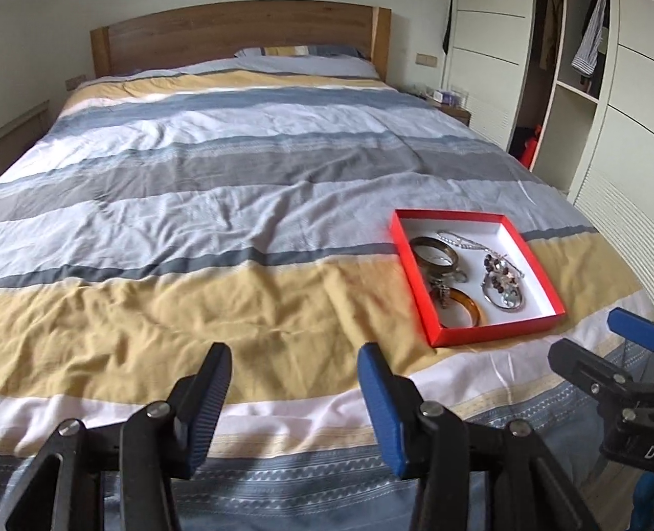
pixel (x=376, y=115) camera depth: 93.8 centimetres
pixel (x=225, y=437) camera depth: 20.3 centimetres
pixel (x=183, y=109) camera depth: 92.9 centimetres
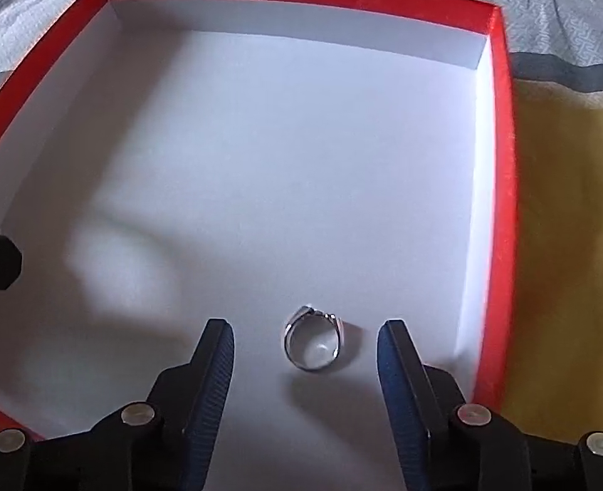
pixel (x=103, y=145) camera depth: 17.8 centimetres
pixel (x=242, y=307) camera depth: 14.3 centimetres
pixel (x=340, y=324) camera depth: 13.8 centimetres
